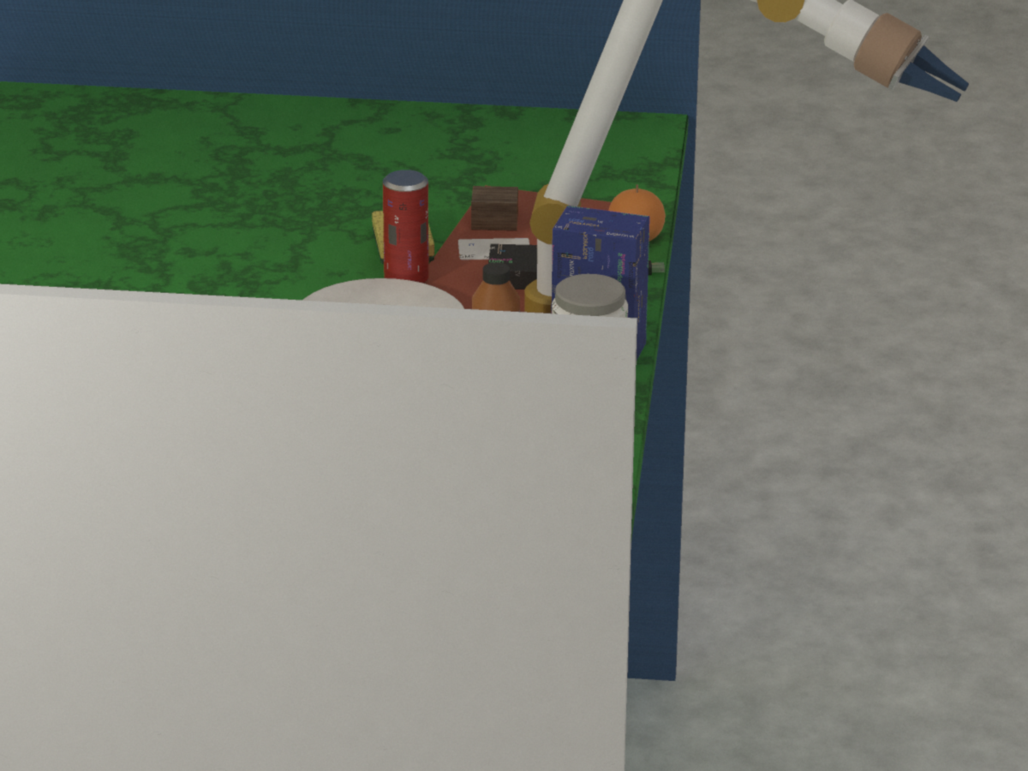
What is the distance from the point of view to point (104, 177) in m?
4.111

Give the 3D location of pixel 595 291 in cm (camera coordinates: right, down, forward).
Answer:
(9.0, -10.3, 355.8)

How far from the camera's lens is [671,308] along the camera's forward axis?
4435mm

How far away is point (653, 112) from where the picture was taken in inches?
169.21

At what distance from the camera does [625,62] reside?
11.823ft

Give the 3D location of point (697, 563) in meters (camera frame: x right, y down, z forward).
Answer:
(0.283, 0.274, 5.010)

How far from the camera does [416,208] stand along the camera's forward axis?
379.3 centimetres

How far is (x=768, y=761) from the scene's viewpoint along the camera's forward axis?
14.939 feet

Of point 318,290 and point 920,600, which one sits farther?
point 920,600

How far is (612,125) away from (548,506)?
3.938ft

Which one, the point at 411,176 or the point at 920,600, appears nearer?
the point at 411,176

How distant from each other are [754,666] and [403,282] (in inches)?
46.43

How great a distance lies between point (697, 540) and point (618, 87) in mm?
1567

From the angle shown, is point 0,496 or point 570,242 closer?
point 0,496

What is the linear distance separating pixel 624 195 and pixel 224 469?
91.7 centimetres

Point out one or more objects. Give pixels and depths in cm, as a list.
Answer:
- can (406, 226): 380.0 cm

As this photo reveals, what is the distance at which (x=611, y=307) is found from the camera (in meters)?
3.540

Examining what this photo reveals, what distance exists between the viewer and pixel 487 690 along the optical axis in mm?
3267
